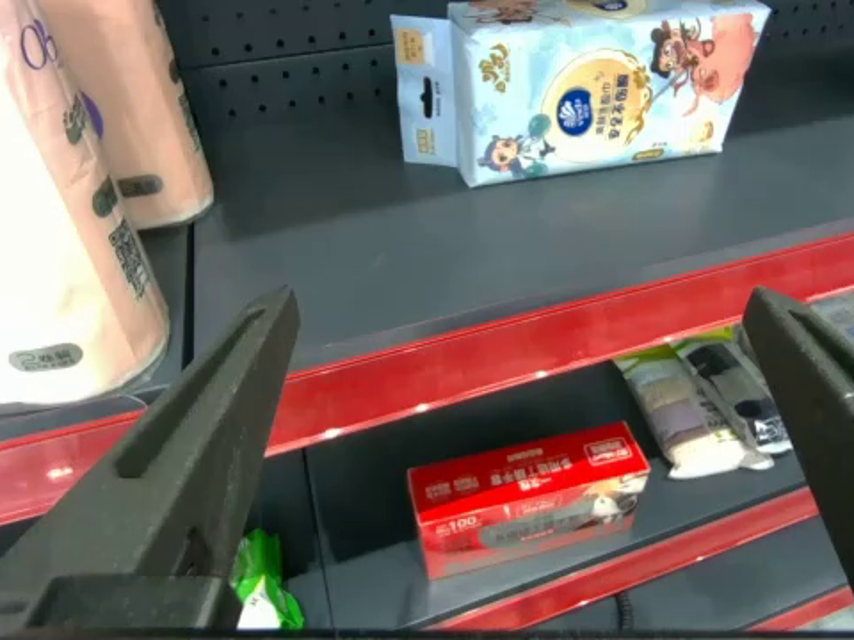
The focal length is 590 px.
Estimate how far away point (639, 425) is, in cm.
77.5
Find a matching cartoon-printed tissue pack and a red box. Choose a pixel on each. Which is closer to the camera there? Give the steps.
Matching cartoon-printed tissue pack: pixel (555, 88), depth ≈ 37.9 cm
Red box: pixel (527, 498), depth ≈ 56.7 cm
Compare the depths: 37.9 < 56.7
Closer: matching cartoon-printed tissue pack
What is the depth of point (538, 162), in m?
0.413
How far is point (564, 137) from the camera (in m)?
0.405
